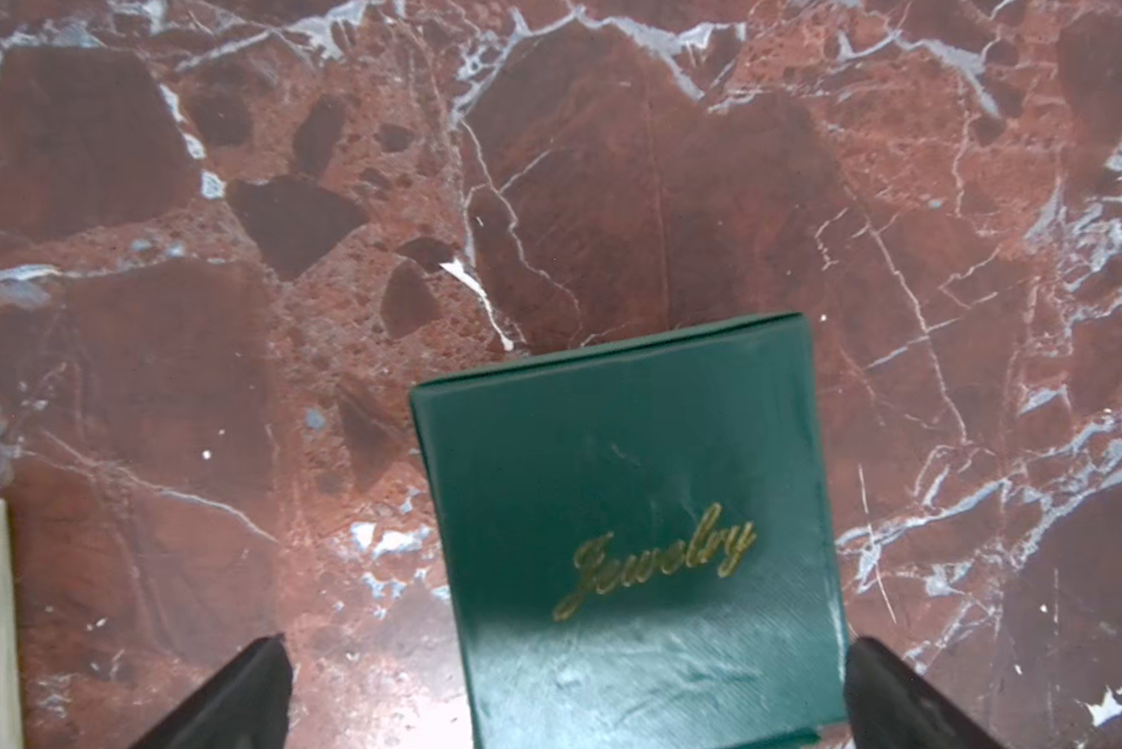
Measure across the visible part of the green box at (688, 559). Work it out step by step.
Physical span ≈ 8.2 cm
Opposite edges: (452, 601), (831, 534)
Span in the image = √((831 − 452)² + (601 − 534)²) = 385 px
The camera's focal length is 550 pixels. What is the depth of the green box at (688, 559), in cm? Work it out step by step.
Depth = focal length × physical span / span in the image = 550 × 8.2 / 385 = 11.7 cm
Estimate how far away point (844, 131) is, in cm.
15.4
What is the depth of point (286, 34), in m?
0.137
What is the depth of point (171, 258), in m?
0.135
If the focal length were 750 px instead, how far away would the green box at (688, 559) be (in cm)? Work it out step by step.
Depth = focal length × physical span / span in the image = 750 × 8.2 / 385 = 16.0 cm
